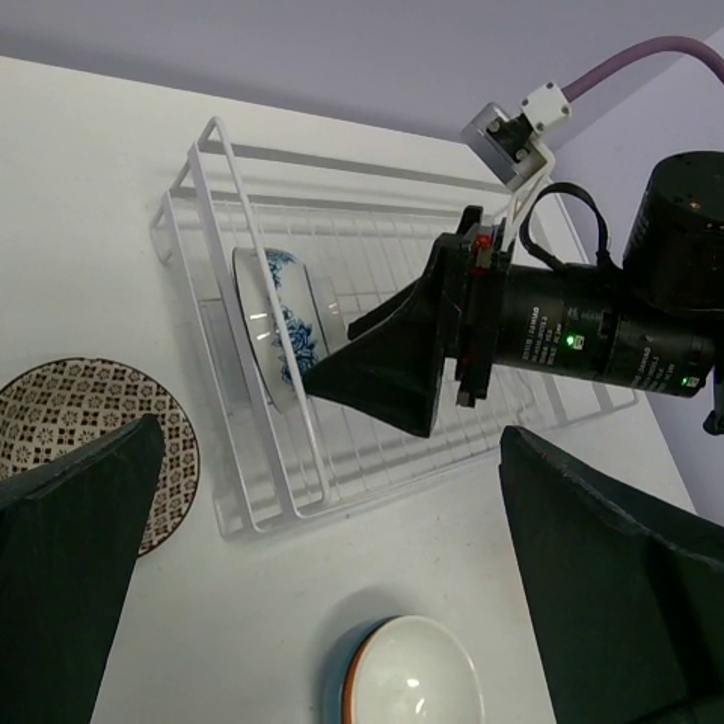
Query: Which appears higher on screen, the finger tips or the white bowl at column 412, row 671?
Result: the finger tips
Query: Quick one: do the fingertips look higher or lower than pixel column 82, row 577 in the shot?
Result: higher
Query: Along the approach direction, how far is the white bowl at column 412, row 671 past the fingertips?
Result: 2.3 centimeters
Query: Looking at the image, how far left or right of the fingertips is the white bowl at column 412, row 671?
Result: 5.1 centimeters to the right
